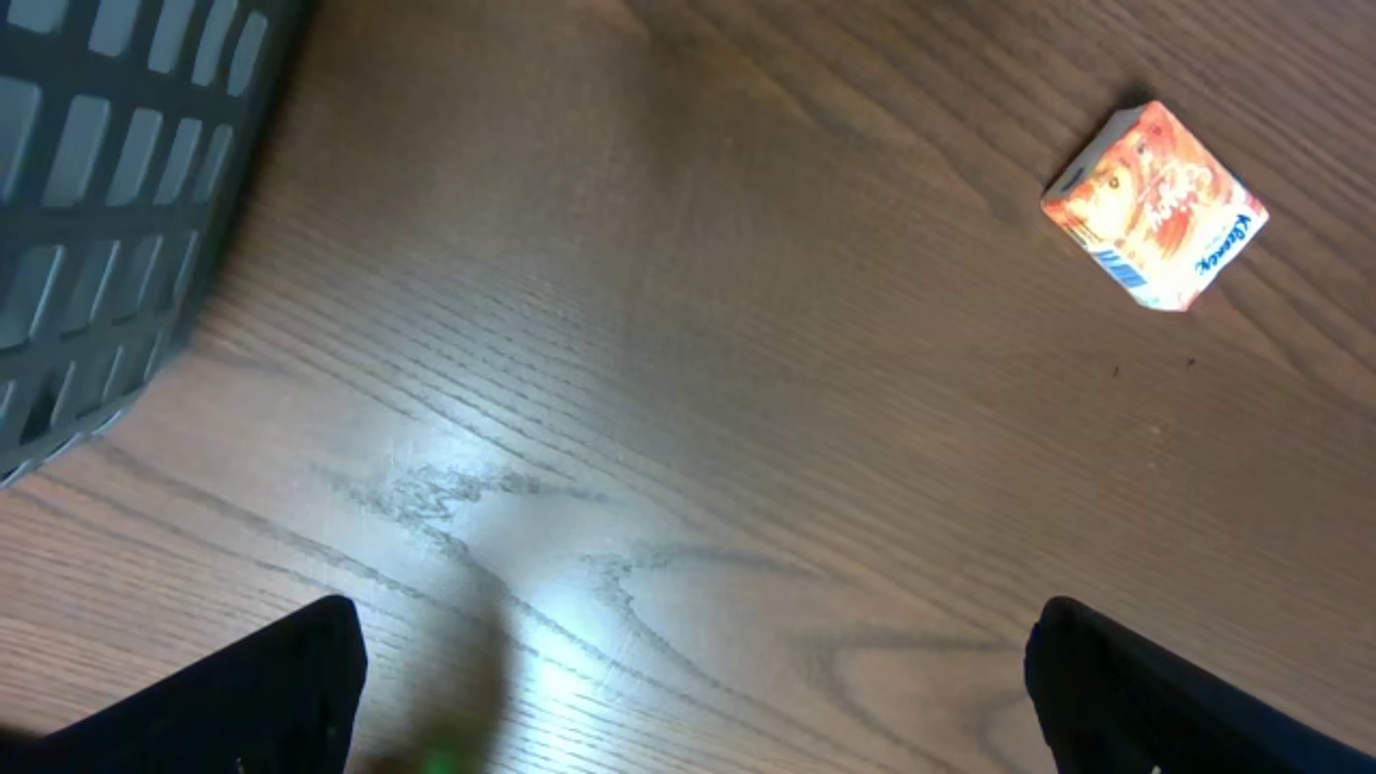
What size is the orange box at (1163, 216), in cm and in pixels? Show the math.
Physical size ≈ 7.4 cm
Opposite edges: (1090, 145), (1218, 269)
Size in the image = √((1218 − 1090)² + (269 − 145)²) = 178 px
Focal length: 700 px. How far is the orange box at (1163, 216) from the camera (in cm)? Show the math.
Distance = focal length × physical size ÷ size in the image = 700 × 7.4 ÷ 178 = 29.1 cm
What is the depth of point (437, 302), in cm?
28.3
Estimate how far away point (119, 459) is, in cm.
28.1
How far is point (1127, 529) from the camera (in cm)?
34.7
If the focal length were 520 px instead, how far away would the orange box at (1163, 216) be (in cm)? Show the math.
Distance = focal length × physical size ÷ size in the image = 520 × 7.4 ÷ 178 = 21.6 cm
